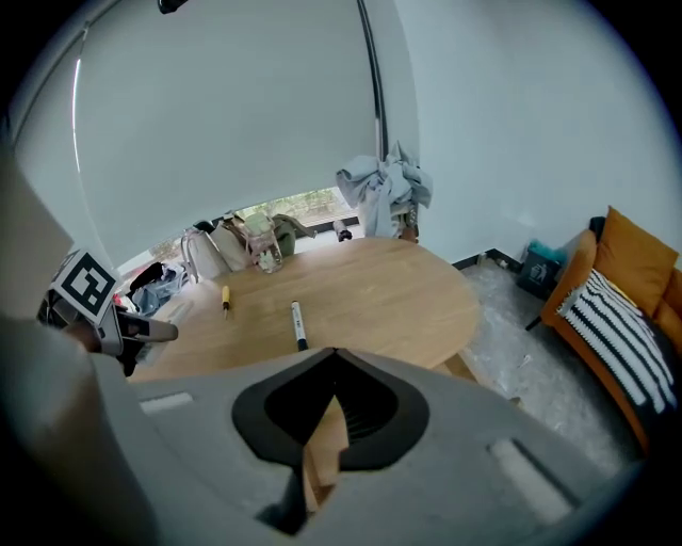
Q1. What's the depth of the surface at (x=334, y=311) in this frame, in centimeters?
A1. ~32.8 centimeters

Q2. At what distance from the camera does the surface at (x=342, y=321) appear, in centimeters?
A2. ~30.5 centimeters

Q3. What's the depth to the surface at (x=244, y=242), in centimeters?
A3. ~55.6 centimeters

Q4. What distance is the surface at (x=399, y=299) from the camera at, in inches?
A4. ~13.0 inches

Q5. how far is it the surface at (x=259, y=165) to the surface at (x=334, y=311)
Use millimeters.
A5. ~707 millimeters

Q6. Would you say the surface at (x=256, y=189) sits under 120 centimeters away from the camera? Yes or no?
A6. Yes

